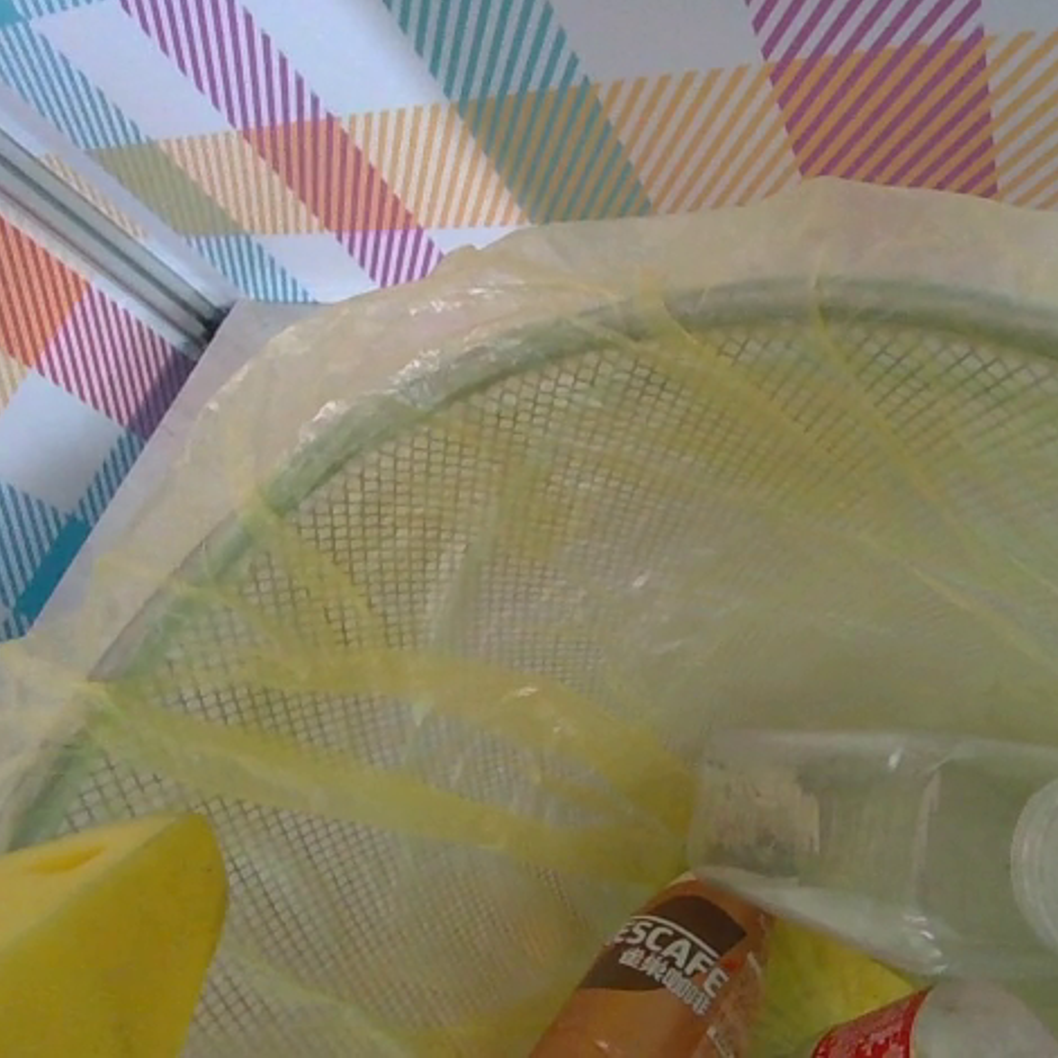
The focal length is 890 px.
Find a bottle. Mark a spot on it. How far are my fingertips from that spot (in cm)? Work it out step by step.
Where the fingertips would meet: at (661, 854), depth ≈ 9.3 cm
Bottle: at (939, 854), depth ≈ 22.6 cm
Ahead = object depth - fingertip depth = 22.6 - 9.3 = 13.3 cm
Right of the fingertips ≈ 7.4 cm
Down from the fingertips ≈ 5.1 cm
Straight-line distance = sqrt(ahead^2 + right^2 + down^2) = sqrt(13.3^2 + 7.4^2 + 5.1^2) = 16.1 cm
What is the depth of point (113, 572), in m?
0.187
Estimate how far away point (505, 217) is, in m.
0.524
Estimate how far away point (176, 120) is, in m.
0.551
